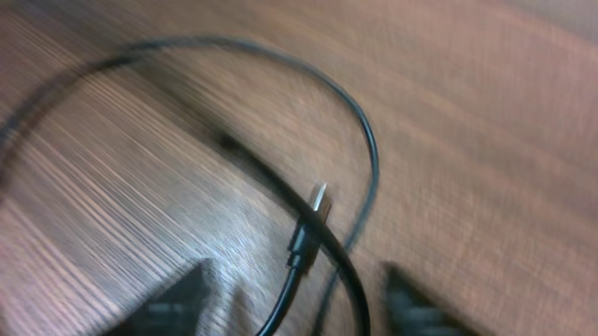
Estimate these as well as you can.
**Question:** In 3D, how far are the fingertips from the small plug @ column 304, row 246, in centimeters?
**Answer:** About 3.3 centimeters from the small plug @ column 304, row 246.

